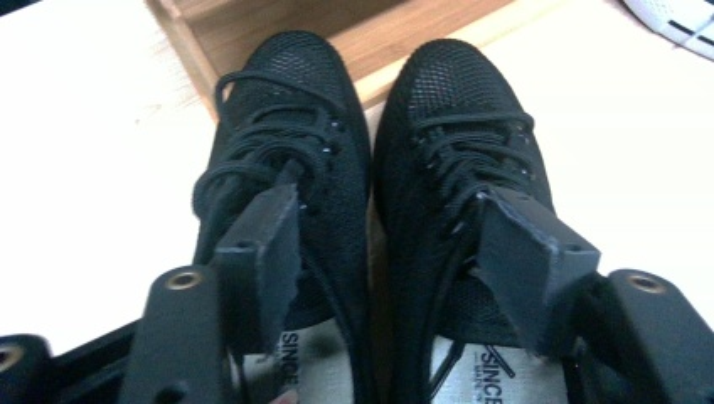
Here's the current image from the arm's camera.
### how about the surface at <628, 281>, is it farther than 2 inches from the camera
True or false?
true

### The surface at <155, 330> nearer to the lens than the surface at <155, 194>? True or false?
true

### Estimate the camera's range to the surface at <15, 159>. Use inches. Roughly is fine. Tell me briefly.
About 11 inches from the camera.

### Based on this photo, what's the distance between the surface at <155, 194> and the surface at <628, 281> in inches? Roughly is fine. Tell me briefly.
11 inches

### Identify whichever of the surface at <544, 103> and the surface at <85, 295> lies farther from the camera. Tell me briefly.
The surface at <544, 103> sits farther back.

### What's the straight distance from the surface at <85, 295> over to the surface at <15, 159> in inches? Roughly is fine. Tell me briefly.
5 inches

### How far does the surface at <554, 169> lie from the point of view of this shot in inches? Roughly is fine. Tell me briefly.
Maybe 10 inches.

